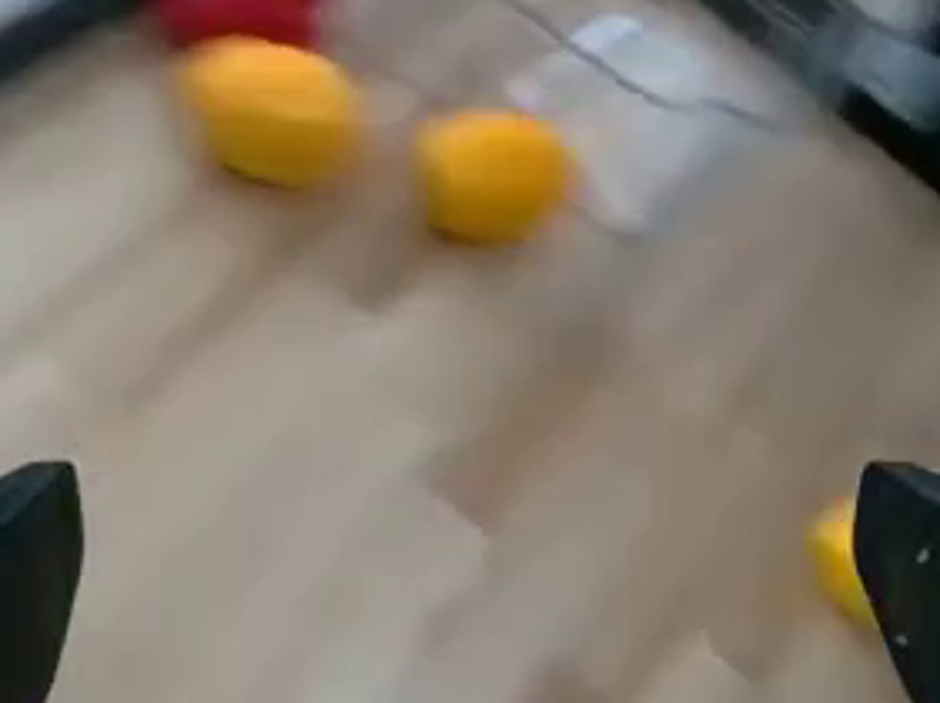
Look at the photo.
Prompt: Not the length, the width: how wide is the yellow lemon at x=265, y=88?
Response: Maybe 3.0 in.

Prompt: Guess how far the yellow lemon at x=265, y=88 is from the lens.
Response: Maybe 17.5 in.

